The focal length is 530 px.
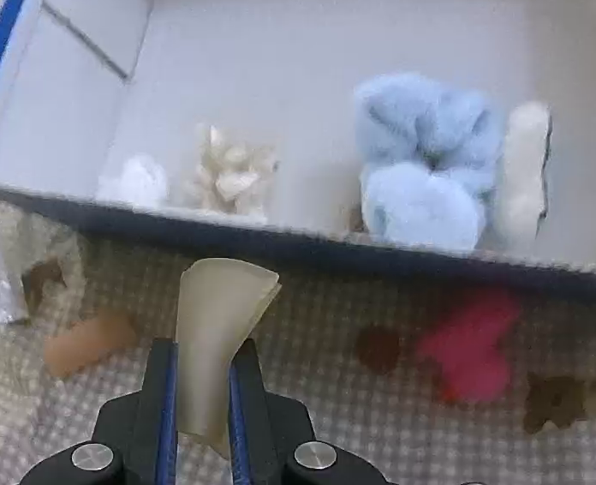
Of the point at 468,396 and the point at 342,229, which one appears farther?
the point at 342,229

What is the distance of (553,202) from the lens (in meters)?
0.243

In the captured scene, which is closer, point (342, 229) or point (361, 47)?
point (342, 229)

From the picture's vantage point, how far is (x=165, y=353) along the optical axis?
109 millimetres

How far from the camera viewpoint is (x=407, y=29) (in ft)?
0.937

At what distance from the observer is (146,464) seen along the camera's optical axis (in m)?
0.076

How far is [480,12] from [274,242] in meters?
0.200

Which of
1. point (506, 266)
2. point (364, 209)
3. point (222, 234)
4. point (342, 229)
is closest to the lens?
point (506, 266)

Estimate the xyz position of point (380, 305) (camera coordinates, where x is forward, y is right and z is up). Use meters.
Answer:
(0.248, 0.040, -0.030)

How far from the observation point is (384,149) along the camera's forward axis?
0.738 ft

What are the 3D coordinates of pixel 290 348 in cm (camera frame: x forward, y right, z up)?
(24.6, -0.3, -5.0)

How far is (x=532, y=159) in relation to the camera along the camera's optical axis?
8.31 inches

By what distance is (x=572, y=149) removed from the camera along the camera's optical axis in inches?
9.67

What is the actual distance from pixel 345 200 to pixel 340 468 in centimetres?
20.1

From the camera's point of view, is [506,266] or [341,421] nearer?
[506,266]

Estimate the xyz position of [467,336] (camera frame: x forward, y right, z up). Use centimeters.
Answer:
(20.4, 7.0, -3.8)

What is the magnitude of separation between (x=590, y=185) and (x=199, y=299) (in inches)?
8.40

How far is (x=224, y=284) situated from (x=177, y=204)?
6.96 inches

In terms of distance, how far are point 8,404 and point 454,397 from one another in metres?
0.217

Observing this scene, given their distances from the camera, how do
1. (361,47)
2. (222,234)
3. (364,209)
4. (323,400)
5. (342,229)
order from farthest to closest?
(361,47) > (342,229) > (323,400) > (364,209) > (222,234)

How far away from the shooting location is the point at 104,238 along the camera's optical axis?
0.293m

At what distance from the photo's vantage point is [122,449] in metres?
0.079

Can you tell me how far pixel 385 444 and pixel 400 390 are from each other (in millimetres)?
25
